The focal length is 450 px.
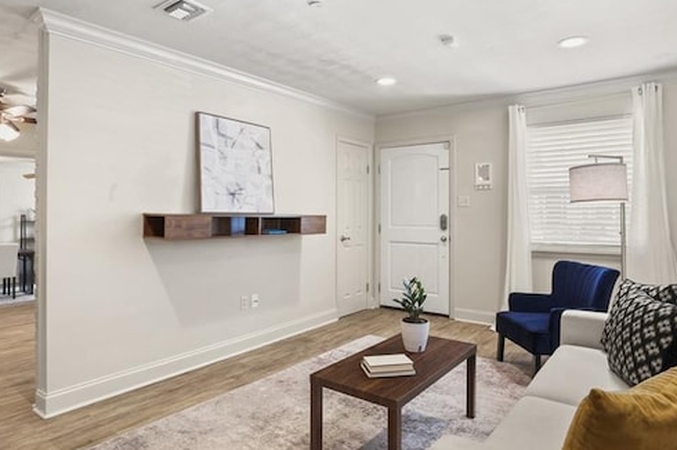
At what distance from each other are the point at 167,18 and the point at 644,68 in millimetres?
3820

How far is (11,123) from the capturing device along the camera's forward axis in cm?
443

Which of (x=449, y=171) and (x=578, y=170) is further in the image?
(x=449, y=171)

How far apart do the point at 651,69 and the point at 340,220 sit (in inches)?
126

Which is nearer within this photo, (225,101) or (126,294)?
(126,294)

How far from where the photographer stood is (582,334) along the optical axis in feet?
9.00

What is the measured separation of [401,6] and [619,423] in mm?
2370

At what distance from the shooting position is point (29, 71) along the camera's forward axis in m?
3.68

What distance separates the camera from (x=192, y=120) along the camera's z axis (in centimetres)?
353

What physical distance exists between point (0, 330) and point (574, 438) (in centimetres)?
547

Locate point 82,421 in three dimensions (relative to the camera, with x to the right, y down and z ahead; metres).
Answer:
(-1.52, 1.16, 2.62)

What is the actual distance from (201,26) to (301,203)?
2131 mm

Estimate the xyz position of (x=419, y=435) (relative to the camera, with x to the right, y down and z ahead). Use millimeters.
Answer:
(436, 1149, 2514)

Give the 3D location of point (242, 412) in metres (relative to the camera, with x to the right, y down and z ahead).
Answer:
(-0.59, 1.14, 2.76)

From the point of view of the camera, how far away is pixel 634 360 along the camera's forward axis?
1.98 meters

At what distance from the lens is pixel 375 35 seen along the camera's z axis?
3092mm

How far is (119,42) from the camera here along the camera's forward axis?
296 centimetres

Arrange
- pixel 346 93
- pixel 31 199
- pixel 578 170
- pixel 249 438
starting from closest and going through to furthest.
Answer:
pixel 249 438 → pixel 578 170 → pixel 346 93 → pixel 31 199

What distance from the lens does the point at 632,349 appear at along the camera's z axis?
79.2 inches

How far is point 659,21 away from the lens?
2941 millimetres

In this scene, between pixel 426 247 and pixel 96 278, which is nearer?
pixel 96 278

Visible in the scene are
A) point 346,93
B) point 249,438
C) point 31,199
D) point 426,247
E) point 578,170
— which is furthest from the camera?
point 31,199

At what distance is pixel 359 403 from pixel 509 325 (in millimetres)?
1349
